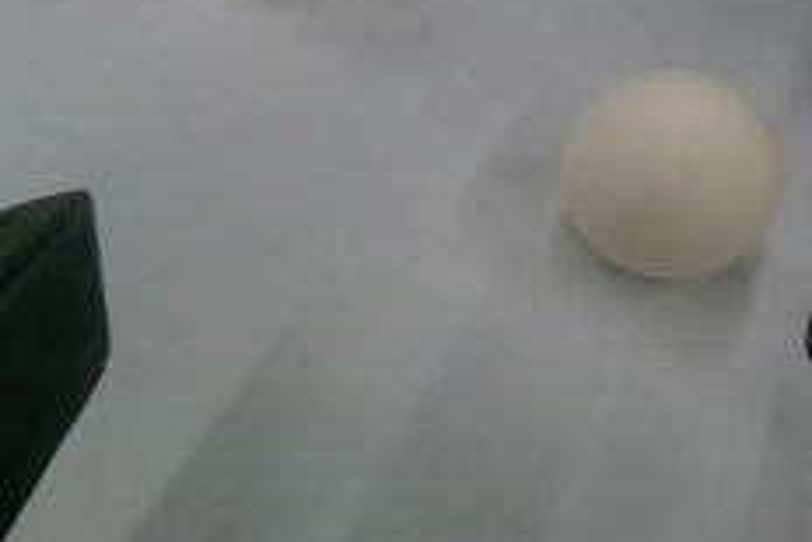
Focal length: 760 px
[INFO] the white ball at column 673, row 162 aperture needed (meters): 0.038
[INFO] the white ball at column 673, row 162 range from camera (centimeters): 13.1
